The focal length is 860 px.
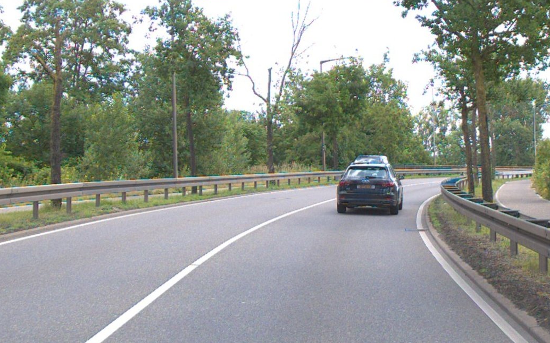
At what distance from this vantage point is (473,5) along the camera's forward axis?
829 inches

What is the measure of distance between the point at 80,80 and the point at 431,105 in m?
32.3

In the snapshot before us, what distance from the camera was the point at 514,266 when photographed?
1107 cm

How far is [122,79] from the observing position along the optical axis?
61246 mm

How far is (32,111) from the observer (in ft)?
157

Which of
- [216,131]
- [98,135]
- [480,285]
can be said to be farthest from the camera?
[216,131]

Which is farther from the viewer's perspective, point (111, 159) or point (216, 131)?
point (216, 131)

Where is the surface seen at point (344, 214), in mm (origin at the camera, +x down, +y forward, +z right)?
(1159, 24282, 1987)

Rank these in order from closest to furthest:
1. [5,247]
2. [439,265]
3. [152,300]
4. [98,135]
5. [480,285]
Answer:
[152,300] < [480,285] < [439,265] < [5,247] < [98,135]

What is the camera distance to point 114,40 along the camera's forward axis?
6072 cm

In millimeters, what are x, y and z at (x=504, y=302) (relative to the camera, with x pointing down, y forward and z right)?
(1328, 9012, 2430)

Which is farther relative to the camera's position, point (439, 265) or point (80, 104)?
point (80, 104)

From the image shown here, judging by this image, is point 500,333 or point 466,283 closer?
point 500,333

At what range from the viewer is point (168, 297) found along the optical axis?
30.7 feet

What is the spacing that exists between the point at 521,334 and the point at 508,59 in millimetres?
15466

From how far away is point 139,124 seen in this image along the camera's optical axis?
46783mm

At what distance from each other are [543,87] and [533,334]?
24.7m

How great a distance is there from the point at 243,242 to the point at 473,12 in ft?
26.1

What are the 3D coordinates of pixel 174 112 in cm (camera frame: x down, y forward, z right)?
(-266, 4083, -475)

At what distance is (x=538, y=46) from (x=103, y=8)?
42.1 m

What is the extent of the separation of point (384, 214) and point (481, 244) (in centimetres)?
1047

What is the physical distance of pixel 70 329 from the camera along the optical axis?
7.60 meters

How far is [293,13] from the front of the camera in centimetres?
4476
